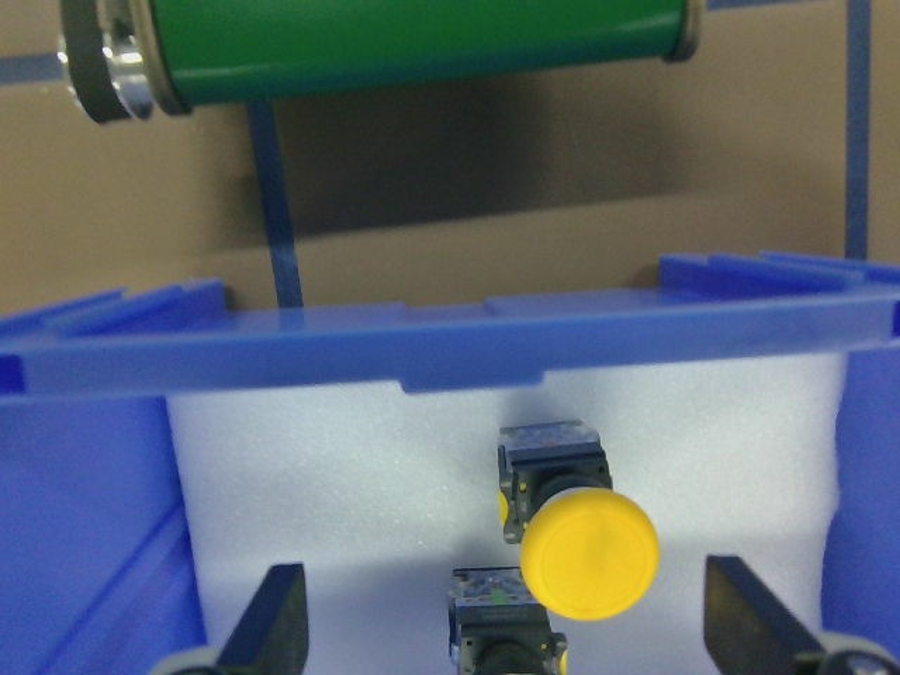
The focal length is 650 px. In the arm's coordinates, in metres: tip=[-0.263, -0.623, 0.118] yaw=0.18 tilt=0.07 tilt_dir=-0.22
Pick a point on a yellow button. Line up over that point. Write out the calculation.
Yellow button: at (588, 542)
Spot straight below the gripper: (466, 449)
Gap right in the picture ≈ 0.029 m
Gap up in the picture ≈ -0.005 m
Picture right, in the arm's axes = (cos(yaw), sin(yaw)) = (cos(0.18), sin(0.18)) = (0.984, 0.179)
Picture up, in the arm's axes = (-sin(yaw), cos(yaw)) = (-0.179, 0.984)
Move = gap right * picture right + gap up * picture up = 0.029 * (0.984, 0.179) + (-0.005) * (-0.179, 0.984) = (0.029, 0.000) m
New position = tip + move = (-0.263, -0.623) + (0.029, 0.000) = (-0.234, -0.623) m
Length of the move = sqrt(0.029^2 + 0.000^2) = 0.029 m
Already lined up (within 0.02 m)? 0.029 >= 0.02, so no
